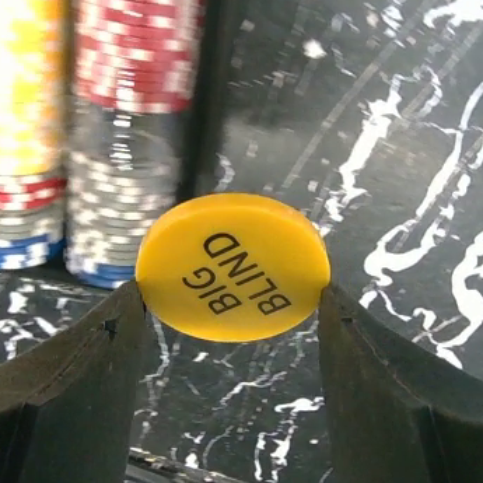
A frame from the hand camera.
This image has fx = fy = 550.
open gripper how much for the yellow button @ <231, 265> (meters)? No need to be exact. 0.05
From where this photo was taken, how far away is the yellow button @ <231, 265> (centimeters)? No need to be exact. 14
